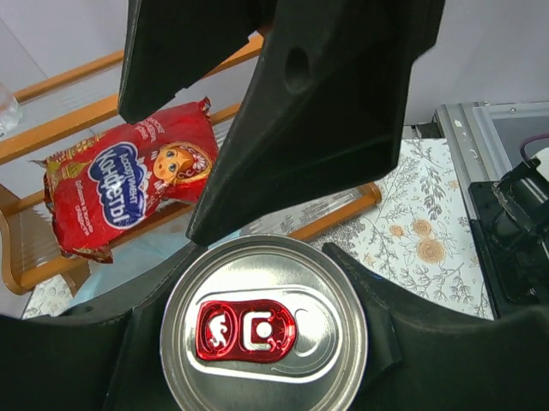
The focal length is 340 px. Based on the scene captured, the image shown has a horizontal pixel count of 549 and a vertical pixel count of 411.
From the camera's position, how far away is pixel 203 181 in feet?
1.17

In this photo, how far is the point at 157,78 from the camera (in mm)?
155

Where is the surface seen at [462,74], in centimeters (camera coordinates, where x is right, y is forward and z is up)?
(35.1, 59.9, 24.3)

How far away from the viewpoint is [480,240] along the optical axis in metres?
0.49

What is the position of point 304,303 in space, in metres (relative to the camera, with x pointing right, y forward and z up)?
(0.010, 0.088, -0.025)

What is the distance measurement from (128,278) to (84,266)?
0.15 metres

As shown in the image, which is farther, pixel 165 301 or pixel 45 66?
pixel 45 66

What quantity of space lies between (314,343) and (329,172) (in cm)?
6.4

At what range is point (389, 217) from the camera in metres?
0.54

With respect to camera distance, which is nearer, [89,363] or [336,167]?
[89,363]

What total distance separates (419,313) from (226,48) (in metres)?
0.15

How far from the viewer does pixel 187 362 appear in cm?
8.0

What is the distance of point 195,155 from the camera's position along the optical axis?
0.37m

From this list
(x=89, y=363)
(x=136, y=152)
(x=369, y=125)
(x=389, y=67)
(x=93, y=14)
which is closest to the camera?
(x=89, y=363)

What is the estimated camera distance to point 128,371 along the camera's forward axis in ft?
0.22

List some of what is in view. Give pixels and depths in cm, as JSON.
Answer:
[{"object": "silver-topped can", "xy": [264, 324], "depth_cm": 8.4}]

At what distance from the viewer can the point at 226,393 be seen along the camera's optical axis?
7.9cm

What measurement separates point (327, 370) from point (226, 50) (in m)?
0.15
